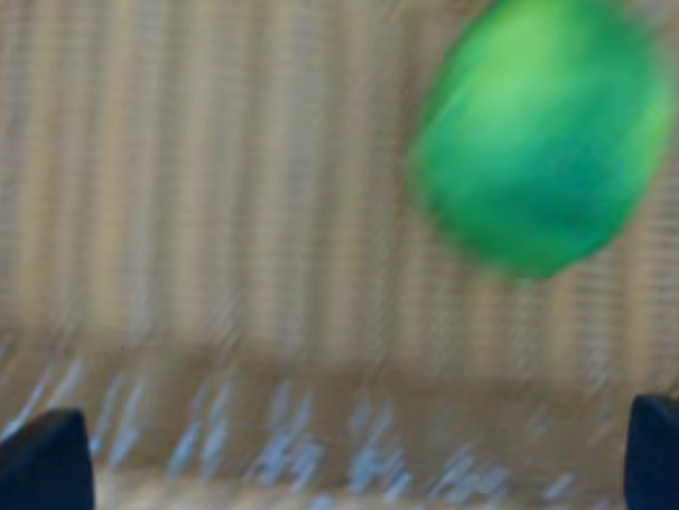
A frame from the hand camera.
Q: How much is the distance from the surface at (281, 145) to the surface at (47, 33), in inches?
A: 3.6
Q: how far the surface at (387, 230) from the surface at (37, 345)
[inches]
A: 4.9
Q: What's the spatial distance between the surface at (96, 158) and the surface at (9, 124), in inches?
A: 1.3
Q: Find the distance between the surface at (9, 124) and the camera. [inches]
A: 9.3
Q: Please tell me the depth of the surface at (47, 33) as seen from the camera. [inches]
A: 9.4
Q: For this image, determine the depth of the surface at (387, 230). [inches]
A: 9.4
